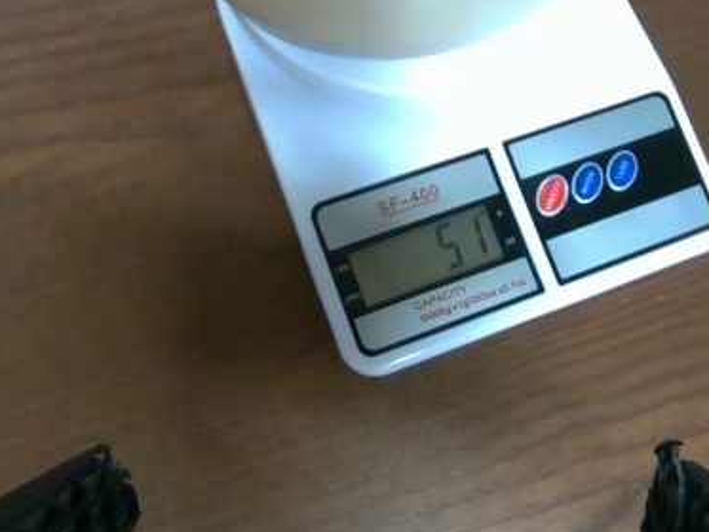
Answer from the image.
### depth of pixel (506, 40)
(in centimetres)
22.9 cm

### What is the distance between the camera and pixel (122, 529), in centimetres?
10.0 cm

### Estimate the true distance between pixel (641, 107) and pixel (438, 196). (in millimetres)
86 mm

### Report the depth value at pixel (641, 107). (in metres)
0.225 m

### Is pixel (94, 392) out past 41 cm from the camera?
No

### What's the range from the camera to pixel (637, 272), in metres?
0.216 m

